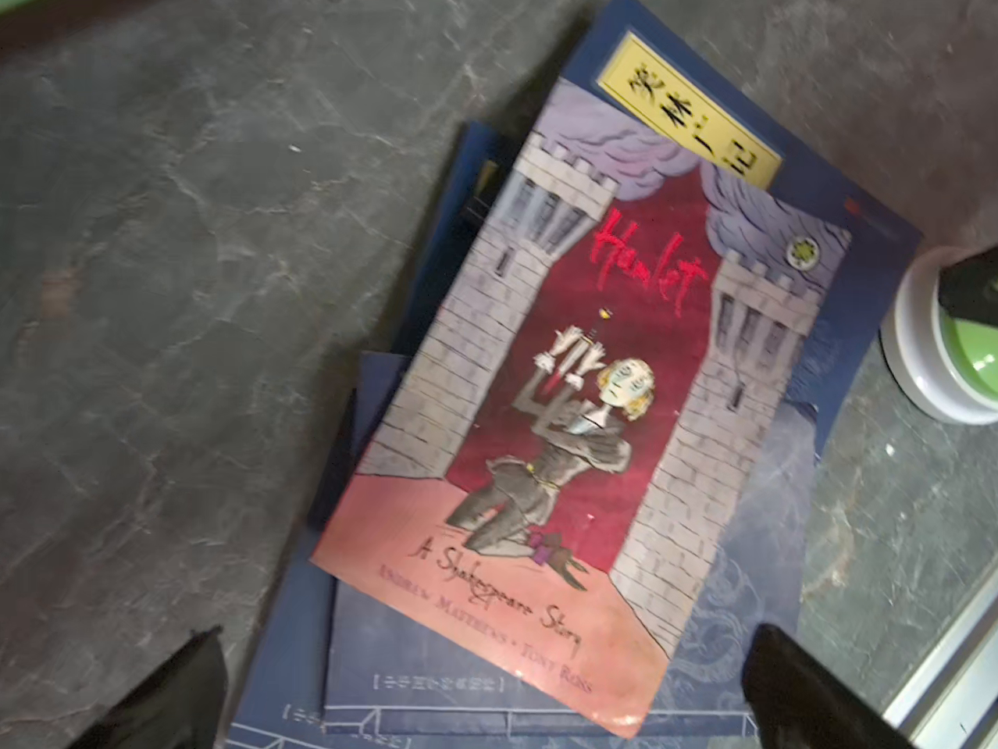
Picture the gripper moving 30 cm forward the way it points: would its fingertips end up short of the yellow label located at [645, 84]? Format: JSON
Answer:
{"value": false}
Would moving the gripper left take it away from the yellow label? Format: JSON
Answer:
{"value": true}
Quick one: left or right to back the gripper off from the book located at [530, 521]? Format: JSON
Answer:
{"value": "left"}
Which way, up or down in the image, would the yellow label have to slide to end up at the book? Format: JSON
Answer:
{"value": "down"}
